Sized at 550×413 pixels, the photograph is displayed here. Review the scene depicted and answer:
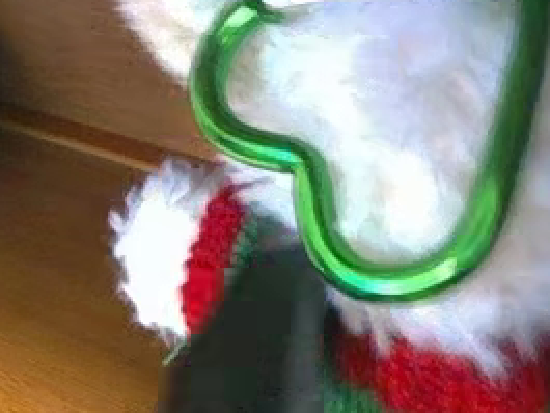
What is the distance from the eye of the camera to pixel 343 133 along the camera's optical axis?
8.2 cm

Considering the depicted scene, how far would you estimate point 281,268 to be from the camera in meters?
0.09

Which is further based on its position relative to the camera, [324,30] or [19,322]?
[19,322]

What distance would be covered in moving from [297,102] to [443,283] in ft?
0.08

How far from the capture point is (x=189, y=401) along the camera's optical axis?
0.07 meters

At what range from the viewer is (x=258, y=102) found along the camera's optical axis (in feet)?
0.29

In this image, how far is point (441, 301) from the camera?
0.08 metres

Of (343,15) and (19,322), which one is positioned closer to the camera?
(343,15)

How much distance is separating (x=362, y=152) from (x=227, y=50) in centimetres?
2.0

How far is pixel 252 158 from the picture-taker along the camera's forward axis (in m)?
0.09

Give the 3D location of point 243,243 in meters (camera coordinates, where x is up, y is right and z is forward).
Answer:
(-0.004, -0.003, 0.091)

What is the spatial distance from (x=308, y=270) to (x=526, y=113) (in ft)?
0.09

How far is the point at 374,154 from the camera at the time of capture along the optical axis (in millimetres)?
79

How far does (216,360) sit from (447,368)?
25 mm

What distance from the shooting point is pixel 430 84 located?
0.275 feet

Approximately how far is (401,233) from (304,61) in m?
0.02

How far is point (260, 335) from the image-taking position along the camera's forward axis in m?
0.08

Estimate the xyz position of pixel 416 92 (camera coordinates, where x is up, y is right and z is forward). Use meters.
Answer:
(0.012, 0.015, 0.084)

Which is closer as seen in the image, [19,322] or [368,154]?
[368,154]

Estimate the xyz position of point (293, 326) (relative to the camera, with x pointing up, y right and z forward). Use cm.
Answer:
(-1.1, 0.2, 7.9)

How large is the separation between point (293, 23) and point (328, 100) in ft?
0.03
